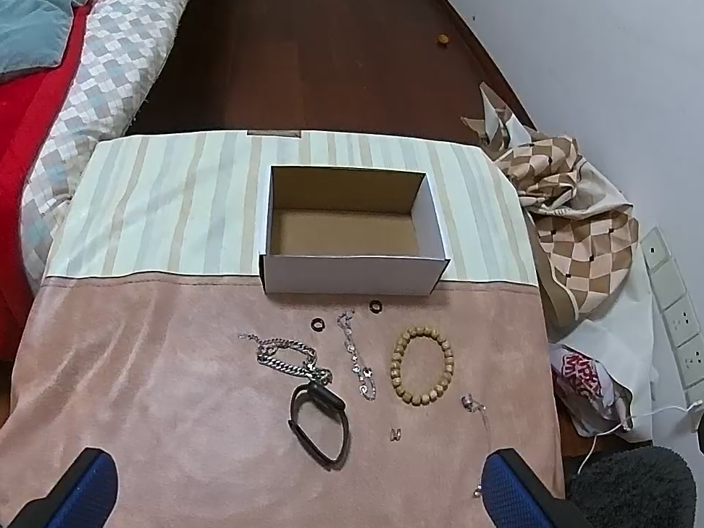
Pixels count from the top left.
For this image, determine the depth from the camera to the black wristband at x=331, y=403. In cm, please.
Approx. 40.7 centimeters
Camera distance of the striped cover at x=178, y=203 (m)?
Approx. 0.512 meters
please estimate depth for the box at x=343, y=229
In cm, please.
Approx. 50.1 centimeters
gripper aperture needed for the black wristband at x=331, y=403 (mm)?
Approx. 52 millimeters
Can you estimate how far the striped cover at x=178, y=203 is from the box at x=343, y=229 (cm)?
Approx. 20.1 centimeters
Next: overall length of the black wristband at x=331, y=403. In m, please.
Approx. 0.083 meters
